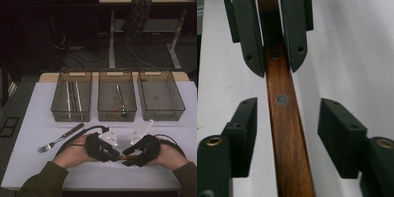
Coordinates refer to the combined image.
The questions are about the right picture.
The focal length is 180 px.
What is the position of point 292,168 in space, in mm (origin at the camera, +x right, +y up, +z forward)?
(-1, -30, 76)

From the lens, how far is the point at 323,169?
12.9cm

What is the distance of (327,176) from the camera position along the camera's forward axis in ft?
0.419

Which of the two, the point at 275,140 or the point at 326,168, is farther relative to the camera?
the point at 326,168

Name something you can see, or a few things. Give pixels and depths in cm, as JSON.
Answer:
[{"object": "handle", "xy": [284, 123], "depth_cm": 8.4}]

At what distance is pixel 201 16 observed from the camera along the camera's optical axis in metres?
0.968

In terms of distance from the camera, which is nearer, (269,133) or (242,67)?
(269,133)

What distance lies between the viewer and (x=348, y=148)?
68 mm

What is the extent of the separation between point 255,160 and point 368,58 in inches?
4.97

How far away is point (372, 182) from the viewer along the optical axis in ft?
0.201

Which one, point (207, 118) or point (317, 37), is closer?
point (207, 118)

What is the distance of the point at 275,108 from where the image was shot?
0.086 meters

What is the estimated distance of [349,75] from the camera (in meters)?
0.157

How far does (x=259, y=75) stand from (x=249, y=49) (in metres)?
0.014

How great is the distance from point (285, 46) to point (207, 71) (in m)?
0.102

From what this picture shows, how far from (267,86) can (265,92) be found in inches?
2.47

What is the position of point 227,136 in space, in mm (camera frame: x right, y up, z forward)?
(-24, -13, 60)

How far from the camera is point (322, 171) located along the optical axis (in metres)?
0.129
